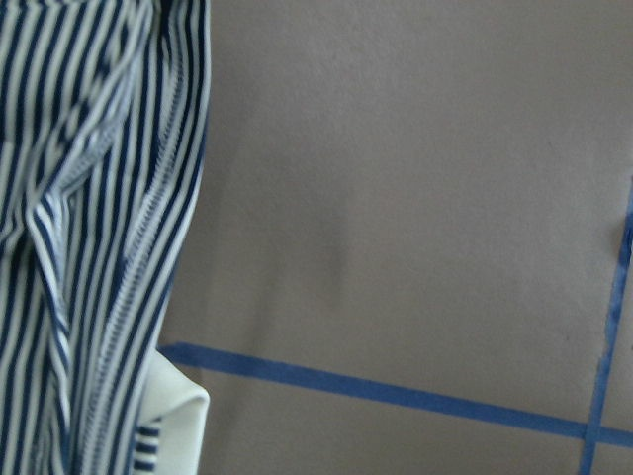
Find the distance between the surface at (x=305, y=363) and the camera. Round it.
The camera is 0.22 meters from the surface at (x=305, y=363).
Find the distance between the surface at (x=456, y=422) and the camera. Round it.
The camera is 0.25 meters from the surface at (x=456, y=422).
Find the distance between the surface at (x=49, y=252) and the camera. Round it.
The camera is 0.18 meters from the surface at (x=49, y=252).
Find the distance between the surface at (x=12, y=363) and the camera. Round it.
The camera is 0.18 meters from the surface at (x=12, y=363).
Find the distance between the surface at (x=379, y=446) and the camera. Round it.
The camera is 0.24 meters from the surface at (x=379, y=446).
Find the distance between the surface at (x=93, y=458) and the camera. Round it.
The camera is 0.18 meters from the surface at (x=93, y=458).
